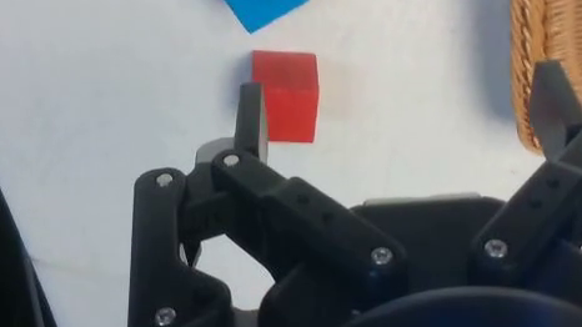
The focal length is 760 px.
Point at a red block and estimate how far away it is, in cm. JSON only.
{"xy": [285, 74], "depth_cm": 55.7}
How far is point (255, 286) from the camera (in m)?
0.768
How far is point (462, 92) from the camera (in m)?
0.608
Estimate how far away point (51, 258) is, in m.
0.731
